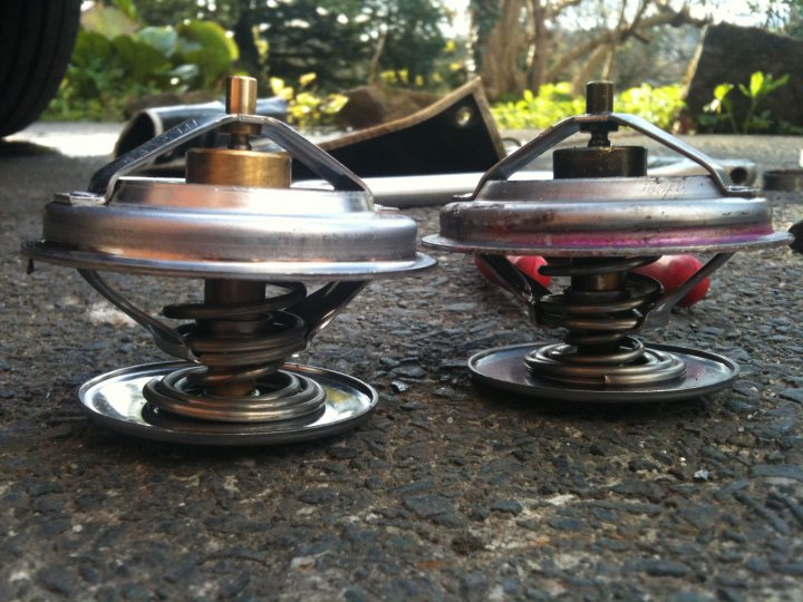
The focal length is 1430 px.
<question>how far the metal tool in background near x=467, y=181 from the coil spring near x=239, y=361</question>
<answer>27.9cm</answer>
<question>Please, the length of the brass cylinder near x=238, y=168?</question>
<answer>1.7cm</answer>
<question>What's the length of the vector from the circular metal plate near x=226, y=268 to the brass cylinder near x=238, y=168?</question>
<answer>2.2cm</answer>
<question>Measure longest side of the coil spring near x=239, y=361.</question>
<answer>3.0cm</answer>
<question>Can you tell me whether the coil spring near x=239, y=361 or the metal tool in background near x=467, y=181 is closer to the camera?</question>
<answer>the coil spring</answer>
